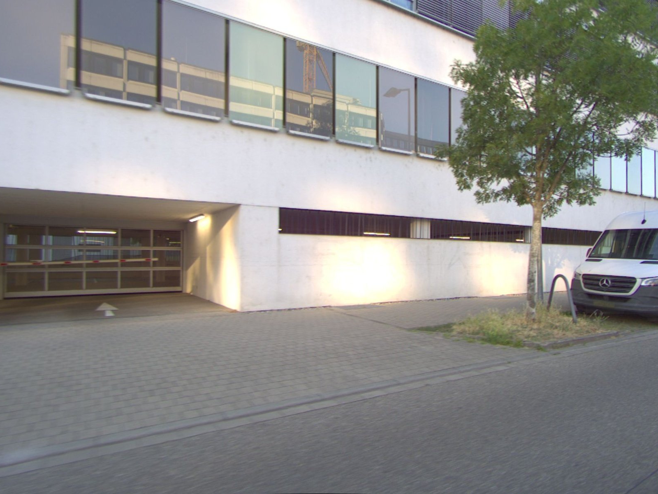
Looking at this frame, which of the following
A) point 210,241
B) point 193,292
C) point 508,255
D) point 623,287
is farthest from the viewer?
point 508,255

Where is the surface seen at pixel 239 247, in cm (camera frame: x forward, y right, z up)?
(898, -200, 0)

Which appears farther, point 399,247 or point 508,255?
point 508,255

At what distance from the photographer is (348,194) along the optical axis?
10.5 m

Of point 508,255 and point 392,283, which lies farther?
point 508,255

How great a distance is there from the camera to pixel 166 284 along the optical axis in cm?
1345

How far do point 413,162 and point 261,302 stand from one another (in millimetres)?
5869

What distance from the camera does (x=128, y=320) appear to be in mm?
7439

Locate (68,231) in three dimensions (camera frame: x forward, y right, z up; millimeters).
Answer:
(12022, -7794, 460)

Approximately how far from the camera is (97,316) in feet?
25.1

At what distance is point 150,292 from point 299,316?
6.56 metres

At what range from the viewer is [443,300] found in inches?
425

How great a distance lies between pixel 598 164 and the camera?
16961mm

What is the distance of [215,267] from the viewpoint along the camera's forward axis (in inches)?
411

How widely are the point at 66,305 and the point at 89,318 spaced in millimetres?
2293

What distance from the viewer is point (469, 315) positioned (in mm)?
7645

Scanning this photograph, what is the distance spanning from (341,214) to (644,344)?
7.67 meters

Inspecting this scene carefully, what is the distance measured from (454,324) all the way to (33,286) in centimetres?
1158

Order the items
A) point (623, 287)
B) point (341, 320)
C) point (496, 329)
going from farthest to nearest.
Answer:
point (623, 287) > point (341, 320) > point (496, 329)

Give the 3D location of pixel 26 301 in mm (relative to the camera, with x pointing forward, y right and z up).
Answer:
(9774, -7378, -1273)

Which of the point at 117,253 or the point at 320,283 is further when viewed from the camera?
the point at 117,253

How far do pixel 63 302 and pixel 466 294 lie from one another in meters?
10.9

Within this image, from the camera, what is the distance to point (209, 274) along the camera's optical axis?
10975 mm
